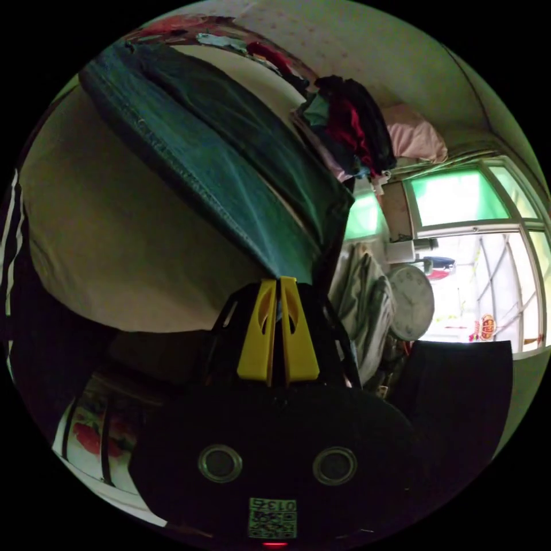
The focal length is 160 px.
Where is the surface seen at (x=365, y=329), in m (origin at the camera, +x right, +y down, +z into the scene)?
(0.265, 0.150, 0.420)

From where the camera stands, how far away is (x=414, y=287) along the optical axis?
68.9 centimetres

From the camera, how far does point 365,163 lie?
46.4 centimetres

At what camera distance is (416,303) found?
0.667 m

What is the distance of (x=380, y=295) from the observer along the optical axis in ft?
1.477

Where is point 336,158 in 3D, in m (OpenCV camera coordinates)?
(0.242, -0.487, 0.514)

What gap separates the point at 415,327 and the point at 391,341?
15.0 cm

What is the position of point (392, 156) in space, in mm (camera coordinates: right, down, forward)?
(444, -467, 406)

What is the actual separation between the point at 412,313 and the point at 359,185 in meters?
0.717

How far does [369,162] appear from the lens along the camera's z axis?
0.441 metres

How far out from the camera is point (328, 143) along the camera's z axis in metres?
0.464

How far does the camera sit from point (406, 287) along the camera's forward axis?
0.696 meters

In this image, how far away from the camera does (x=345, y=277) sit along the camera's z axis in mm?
486

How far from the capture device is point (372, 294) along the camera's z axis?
0.462m
